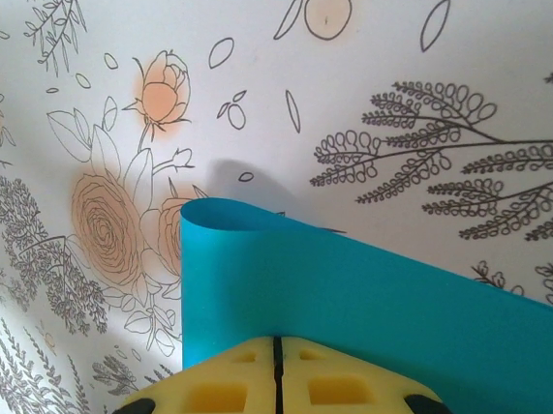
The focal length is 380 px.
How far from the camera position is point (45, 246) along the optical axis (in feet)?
0.507

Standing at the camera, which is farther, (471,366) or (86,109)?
(86,109)

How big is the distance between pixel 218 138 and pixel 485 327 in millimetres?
66

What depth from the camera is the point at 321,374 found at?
0.230 ft

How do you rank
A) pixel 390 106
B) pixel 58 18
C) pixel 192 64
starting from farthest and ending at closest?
pixel 58 18 > pixel 192 64 > pixel 390 106

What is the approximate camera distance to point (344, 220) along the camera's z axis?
75 mm

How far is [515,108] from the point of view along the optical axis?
0.055m

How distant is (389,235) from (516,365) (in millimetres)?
30

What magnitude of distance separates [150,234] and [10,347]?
0.172m

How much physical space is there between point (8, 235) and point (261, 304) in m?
0.150

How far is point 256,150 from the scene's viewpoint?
8.3 centimetres

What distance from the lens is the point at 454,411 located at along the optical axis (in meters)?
0.071

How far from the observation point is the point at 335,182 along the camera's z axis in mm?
74

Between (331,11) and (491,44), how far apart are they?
0.027 meters

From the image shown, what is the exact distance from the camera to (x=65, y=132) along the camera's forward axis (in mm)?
124

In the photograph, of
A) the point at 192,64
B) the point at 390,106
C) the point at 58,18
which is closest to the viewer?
the point at 390,106

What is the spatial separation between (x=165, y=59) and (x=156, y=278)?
0.209ft

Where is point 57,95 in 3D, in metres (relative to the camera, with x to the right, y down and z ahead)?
(-0.071, -0.036, 0.121)

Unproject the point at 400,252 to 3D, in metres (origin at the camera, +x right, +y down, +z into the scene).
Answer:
(0.023, 0.009, 0.070)

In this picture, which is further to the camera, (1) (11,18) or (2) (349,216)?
(1) (11,18)

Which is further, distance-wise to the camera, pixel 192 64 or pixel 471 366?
pixel 192 64

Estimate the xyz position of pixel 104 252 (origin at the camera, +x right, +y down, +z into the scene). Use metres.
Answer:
(-0.060, 0.016, 0.130)

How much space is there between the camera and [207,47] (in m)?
0.083
